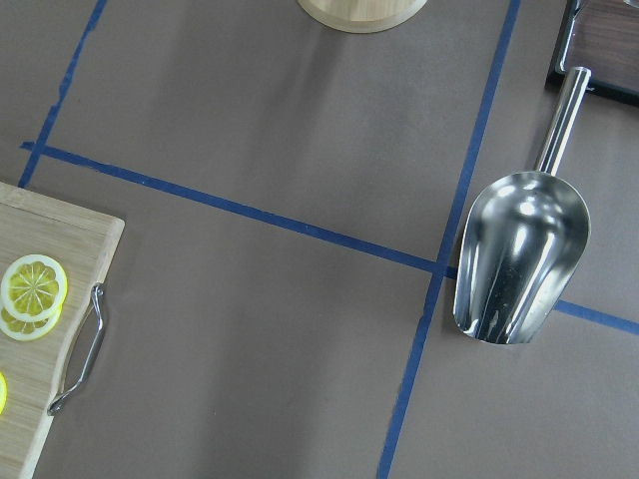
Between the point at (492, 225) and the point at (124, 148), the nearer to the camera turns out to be the point at (492, 225).
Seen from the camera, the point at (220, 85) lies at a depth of 45.0 centimetres.
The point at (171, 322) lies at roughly 41.4 centimetres from the camera.
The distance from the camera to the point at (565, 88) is 38.6 centimetres.
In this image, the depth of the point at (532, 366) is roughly 39.6 centimetres.
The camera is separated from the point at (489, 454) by 38.6 centimetres.
